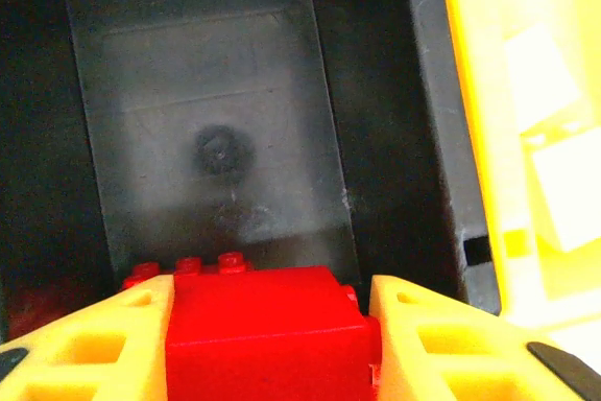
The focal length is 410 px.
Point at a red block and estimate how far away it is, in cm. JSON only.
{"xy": [258, 335], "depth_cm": 6.9}
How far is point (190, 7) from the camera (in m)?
0.165
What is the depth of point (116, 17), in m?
0.161
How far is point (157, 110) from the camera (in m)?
0.162
